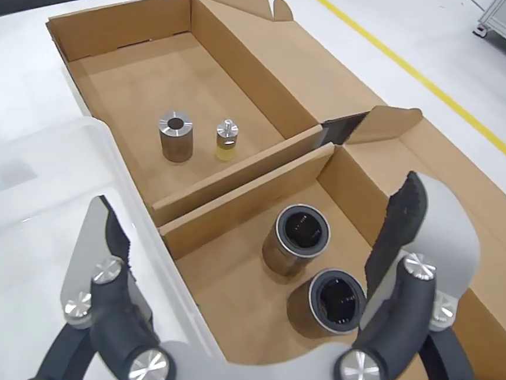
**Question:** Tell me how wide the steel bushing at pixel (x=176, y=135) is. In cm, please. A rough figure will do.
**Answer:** Roughly 4 centimetres.

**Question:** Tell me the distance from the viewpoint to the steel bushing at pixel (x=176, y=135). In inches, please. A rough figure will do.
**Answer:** I'd say 12 inches.

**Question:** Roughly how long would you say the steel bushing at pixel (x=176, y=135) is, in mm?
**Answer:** Maybe 60 millimetres.

